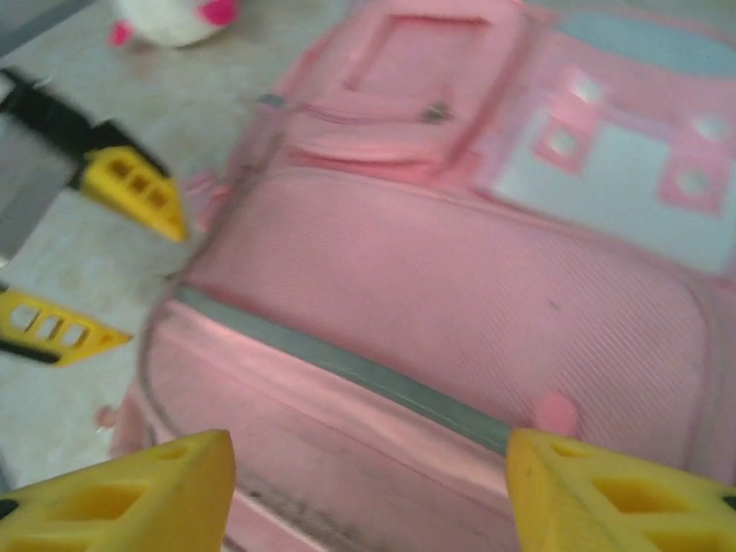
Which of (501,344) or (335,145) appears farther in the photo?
(335,145)

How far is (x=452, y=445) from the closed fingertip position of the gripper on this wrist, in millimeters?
72

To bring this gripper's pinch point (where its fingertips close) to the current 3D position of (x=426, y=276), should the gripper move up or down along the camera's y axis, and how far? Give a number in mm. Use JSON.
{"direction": "up", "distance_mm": 37}

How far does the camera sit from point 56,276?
349 millimetres

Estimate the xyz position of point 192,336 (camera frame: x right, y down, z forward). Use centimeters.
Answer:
(-7.7, 2.4, 19.9)

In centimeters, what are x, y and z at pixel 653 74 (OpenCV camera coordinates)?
(15.8, -11.5, 24.8)

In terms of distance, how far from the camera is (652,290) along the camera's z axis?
178 mm

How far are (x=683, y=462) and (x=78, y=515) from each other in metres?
0.17

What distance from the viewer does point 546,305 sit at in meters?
0.18

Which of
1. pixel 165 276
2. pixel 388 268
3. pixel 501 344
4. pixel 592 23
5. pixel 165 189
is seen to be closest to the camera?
pixel 501 344

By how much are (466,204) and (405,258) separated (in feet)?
0.12

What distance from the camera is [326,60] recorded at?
0.29 metres

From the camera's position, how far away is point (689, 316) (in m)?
0.17

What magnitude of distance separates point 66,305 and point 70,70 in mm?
287

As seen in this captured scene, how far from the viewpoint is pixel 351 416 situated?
170mm

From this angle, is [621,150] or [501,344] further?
[621,150]

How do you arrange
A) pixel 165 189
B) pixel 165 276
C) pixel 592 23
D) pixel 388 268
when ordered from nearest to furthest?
1. pixel 388 268
2. pixel 165 189
3. pixel 592 23
4. pixel 165 276

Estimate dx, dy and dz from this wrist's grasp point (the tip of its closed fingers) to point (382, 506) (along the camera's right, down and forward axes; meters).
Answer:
(0.004, 0.045, 0.066)

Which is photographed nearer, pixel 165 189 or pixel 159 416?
pixel 159 416

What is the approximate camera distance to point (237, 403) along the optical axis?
184 mm

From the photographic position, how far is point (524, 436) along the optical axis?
0.09 meters

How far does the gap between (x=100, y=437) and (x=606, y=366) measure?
0.29m

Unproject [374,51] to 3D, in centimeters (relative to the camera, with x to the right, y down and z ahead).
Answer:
(0.4, -14.4, 28.3)

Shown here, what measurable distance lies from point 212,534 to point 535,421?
4.63 inches

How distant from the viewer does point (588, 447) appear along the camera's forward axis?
8.1 centimetres

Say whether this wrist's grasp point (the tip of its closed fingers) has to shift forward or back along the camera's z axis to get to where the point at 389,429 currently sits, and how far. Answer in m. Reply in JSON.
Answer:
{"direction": "forward", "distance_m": 0.071}

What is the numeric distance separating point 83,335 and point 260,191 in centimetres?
11.1
